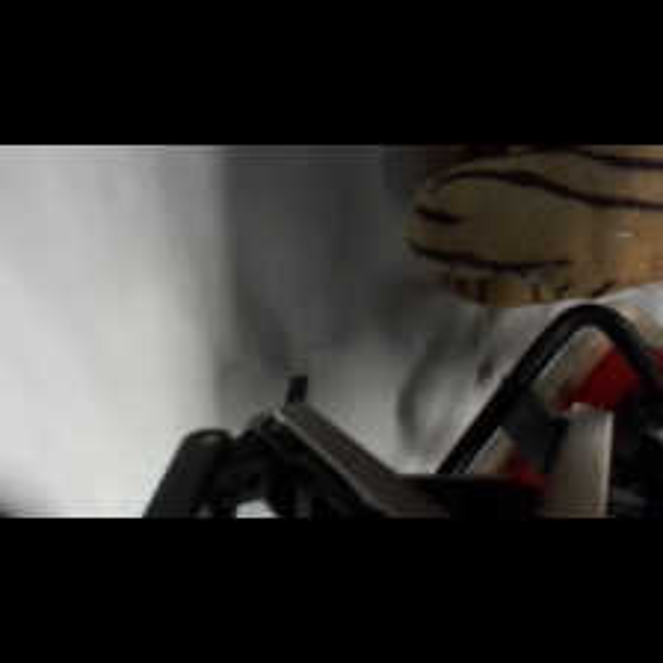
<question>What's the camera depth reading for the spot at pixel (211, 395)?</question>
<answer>The spot at pixel (211, 395) sits about 159 mm away.</answer>
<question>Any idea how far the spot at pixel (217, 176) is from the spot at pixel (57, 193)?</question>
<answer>I get 57 mm.</answer>
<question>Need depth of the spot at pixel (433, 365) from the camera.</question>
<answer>About 172 mm.</answer>
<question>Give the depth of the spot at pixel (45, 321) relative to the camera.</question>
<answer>Around 141 mm.</answer>
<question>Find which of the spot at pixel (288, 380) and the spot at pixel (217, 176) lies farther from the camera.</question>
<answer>The spot at pixel (288, 380) is the farther one.</answer>
